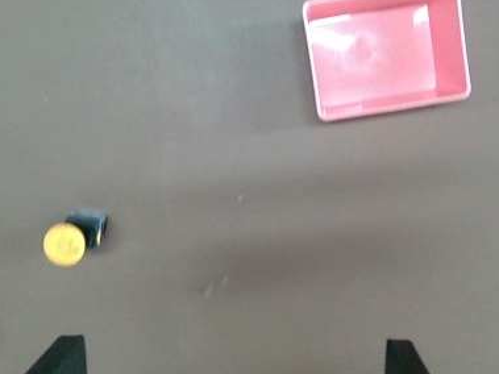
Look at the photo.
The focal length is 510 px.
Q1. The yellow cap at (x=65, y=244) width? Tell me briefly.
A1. The width of the yellow cap at (x=65, y=244) is 4.0 centimetres.

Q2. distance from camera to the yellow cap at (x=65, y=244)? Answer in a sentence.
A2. The camera is separated from the yellow cap at (x=65, y=244) by 49.2 centimetres.

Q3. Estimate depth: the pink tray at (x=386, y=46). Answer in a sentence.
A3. Looking through the camera, the pink tray at (x=386, y=46) is about 53.2 centimetres away.

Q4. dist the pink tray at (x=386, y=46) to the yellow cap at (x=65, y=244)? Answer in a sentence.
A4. The direct distance between the pink tray at (x=386, y=46) and the yellow cap at (x=65, y=244) works out to 38.0 centimetres.

